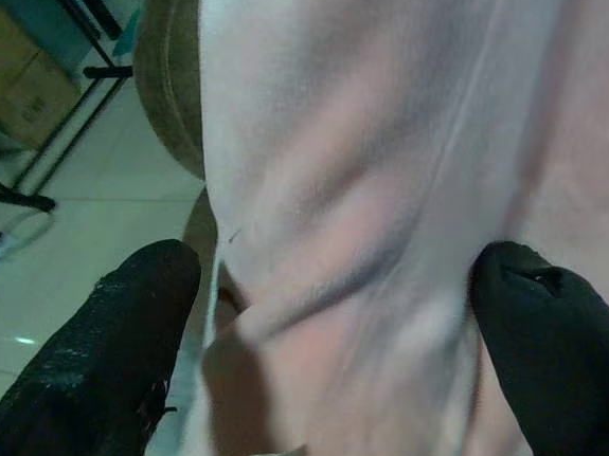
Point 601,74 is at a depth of 3 in.
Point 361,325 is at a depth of 3 in.
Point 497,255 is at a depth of 3 in.
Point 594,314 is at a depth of 3 in.
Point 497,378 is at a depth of 4 in.
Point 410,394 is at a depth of 4 in.
